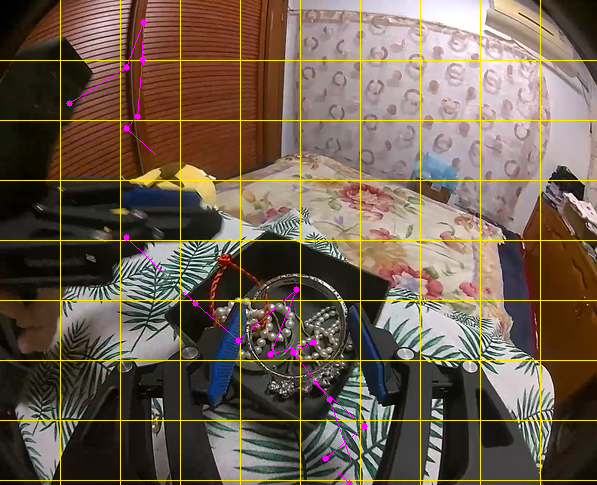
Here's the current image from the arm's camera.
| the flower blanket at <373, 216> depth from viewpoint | 91.2 cm |
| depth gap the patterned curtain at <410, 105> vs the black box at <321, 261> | 118.1 cm |
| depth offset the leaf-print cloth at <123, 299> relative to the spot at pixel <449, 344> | 3.0 cm |
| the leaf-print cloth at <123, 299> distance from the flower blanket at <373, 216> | 89.6 cm |
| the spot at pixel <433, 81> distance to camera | 116.5 cm |
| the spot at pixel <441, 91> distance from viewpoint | 117.9 cm |
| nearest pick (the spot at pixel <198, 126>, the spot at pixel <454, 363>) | the spot at pixel <454, 363> |
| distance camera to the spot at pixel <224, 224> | 32.6 cm |
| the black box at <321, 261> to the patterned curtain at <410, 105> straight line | 188.1 cm |
